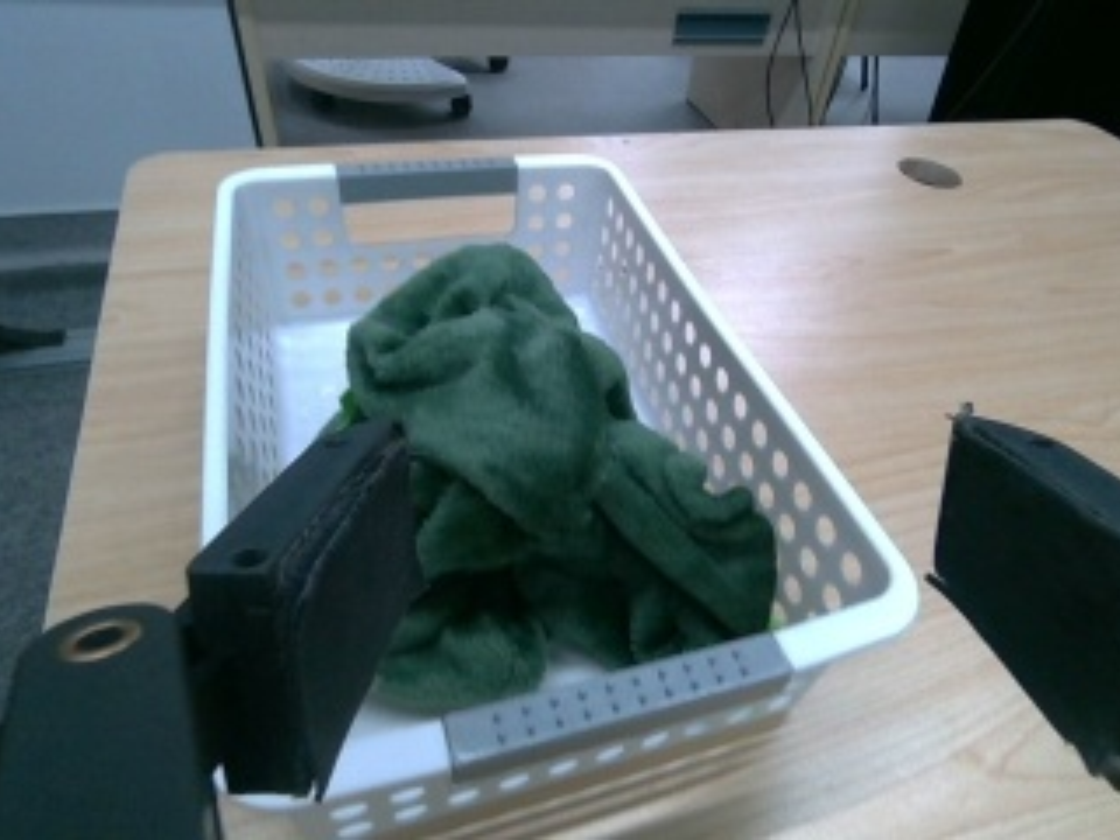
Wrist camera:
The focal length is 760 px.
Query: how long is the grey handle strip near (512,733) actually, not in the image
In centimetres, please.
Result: roughly 7.9 centimetres
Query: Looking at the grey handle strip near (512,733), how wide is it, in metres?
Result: roughly 0.014 metres
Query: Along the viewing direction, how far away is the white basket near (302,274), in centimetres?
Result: roughly 34.4 centimetres
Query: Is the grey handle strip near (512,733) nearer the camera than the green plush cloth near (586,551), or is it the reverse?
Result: the grey handle strip
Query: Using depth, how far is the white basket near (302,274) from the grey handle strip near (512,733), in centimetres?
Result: roughly 25.5 centimetres
